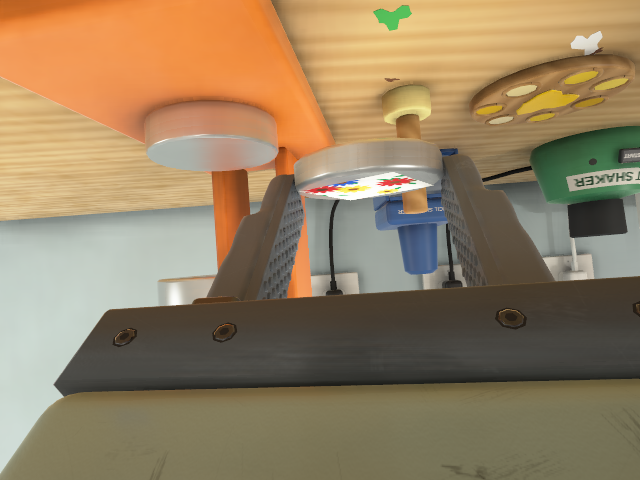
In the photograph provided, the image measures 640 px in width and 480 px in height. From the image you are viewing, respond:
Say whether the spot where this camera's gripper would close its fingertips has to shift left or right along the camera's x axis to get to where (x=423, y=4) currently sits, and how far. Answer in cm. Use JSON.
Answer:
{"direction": "right", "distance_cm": 2.5}

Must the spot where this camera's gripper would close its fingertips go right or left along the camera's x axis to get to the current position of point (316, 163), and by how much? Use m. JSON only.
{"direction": "left", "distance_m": 0.021}

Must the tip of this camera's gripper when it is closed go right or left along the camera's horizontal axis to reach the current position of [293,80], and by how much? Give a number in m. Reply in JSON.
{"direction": "left", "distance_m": 0.032}

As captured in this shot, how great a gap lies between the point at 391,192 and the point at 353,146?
0.046 metres

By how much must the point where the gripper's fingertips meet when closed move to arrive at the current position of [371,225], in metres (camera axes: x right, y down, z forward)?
(0.066, -0.003, 0.517)

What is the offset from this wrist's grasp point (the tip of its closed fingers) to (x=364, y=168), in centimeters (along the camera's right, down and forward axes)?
(-0.5, -0.2, -3.3)

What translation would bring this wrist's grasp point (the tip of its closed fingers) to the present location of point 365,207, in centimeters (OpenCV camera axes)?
(5.7, -3.4, 51.9)

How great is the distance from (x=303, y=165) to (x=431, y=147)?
4.4 centimetres

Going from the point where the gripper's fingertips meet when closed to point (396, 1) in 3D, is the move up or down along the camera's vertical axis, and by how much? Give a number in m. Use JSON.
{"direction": "up", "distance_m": 0.080}

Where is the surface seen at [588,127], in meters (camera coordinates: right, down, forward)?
(0.255, -0.107, 0.386)

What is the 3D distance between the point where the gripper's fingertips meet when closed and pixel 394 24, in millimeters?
85

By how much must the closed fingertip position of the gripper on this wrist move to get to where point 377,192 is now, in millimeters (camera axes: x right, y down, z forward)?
(4, 1, 5)

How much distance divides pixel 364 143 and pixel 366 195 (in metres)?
0.045

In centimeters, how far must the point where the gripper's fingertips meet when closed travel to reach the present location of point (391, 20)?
8.4

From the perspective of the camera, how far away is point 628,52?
0.236 m

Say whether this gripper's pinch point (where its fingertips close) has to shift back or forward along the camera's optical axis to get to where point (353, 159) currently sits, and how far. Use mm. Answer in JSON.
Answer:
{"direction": "back", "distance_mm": 32}

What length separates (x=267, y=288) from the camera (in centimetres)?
11.0

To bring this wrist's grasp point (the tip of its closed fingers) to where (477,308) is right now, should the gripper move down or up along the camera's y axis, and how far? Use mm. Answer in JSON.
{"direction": "down", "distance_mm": 33}

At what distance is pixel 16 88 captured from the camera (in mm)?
222

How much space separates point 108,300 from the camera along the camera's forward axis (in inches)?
26.15
